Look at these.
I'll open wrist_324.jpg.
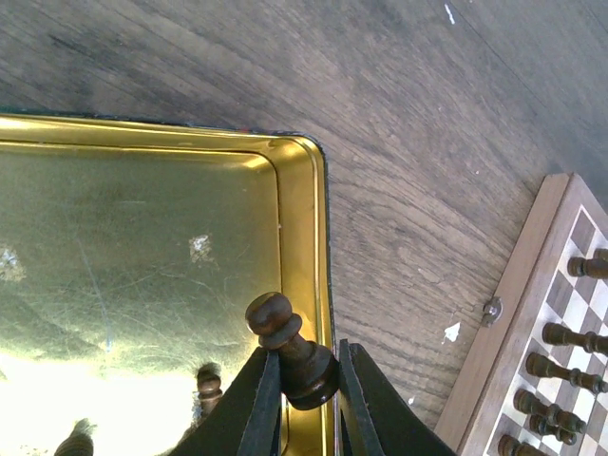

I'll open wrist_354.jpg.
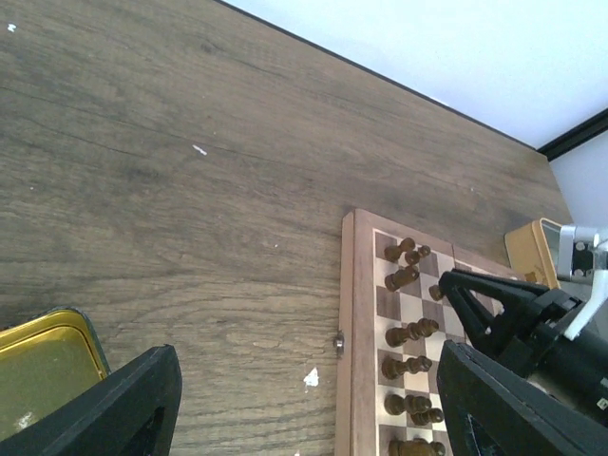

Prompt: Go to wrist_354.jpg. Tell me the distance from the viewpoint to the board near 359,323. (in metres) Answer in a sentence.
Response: I'd estimate 0.338 m.

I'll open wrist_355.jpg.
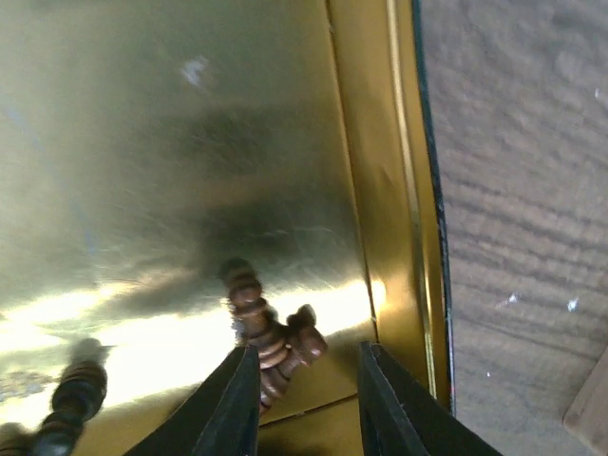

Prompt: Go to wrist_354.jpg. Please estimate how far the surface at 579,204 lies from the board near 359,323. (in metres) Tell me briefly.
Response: approx 0.696 m

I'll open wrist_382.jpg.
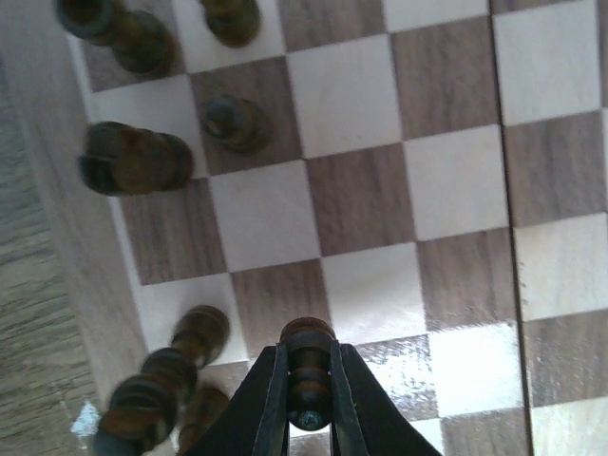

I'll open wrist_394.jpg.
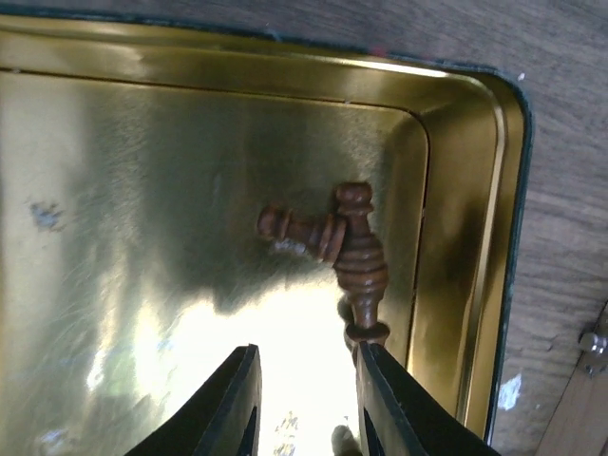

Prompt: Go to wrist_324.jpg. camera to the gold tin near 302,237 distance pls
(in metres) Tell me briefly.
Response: Maybe 0.178 m.

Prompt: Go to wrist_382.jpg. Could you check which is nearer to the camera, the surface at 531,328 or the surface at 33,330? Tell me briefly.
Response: The surface at 531,328, by the look of it.

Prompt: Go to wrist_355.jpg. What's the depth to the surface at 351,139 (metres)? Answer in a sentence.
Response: It's about 0.120 m away.

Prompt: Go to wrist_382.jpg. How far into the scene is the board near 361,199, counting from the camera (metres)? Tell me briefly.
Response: About 0.114 m.

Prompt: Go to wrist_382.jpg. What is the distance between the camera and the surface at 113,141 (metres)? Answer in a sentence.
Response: The camera is 0.079 m from the surface at 113,141.

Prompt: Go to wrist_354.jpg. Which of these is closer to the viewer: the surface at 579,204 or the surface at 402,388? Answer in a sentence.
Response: The surface at 402,388 is closest.

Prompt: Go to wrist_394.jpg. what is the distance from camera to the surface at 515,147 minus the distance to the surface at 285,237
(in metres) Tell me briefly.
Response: Close to -0.040 m.

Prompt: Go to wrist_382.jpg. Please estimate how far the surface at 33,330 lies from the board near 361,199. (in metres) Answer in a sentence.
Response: The distance is about 0.144 m.

